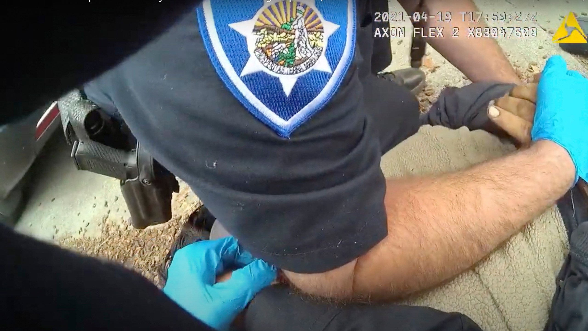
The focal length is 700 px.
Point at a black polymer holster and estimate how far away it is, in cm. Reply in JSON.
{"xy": [117, 159], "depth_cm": 80.2}
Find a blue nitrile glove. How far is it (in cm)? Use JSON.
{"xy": [203, 274], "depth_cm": 77.9}
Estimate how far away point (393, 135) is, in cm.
88.6
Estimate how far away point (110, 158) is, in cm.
80.2
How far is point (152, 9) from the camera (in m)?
0.423
